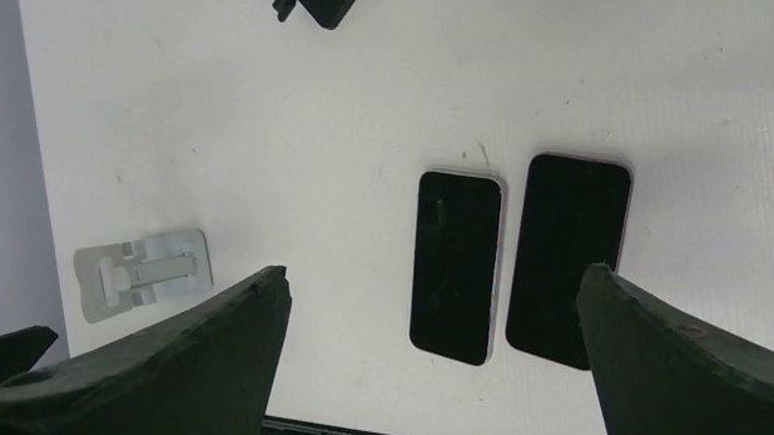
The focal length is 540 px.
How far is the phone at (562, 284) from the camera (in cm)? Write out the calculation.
Physical span ≈ 14.4 cm
Opposite edges: (550, 359), (583, 159)
Span in pixels = √((583 - 550)² + (359 - 159)²) = 203 px
Distance from the camera = focal length · physical span / span in pixels = 540 · 14.4 / 203 = 38.3 cm
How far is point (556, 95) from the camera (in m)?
0.376
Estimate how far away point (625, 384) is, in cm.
11.2
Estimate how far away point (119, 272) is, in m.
0.479
